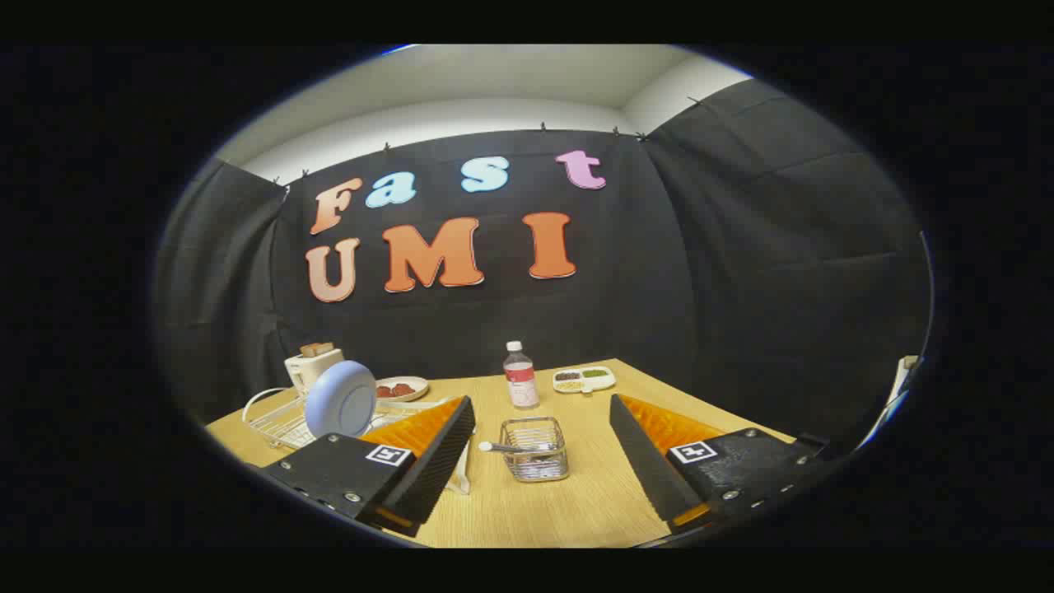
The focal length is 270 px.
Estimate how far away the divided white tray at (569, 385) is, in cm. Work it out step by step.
True span: about 16.0 cm
Edge pixels: (552, 382), (614, 376)
Span in pixels = sqrt((614 - 552)^2 + (382 - 376)^2) = 62 px
Depth = focal length * true span / span in pixels = 270 * 16.0 / 62 = 69.7 cm
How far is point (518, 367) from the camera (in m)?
0.521
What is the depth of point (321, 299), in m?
0.786
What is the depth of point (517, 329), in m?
0.856
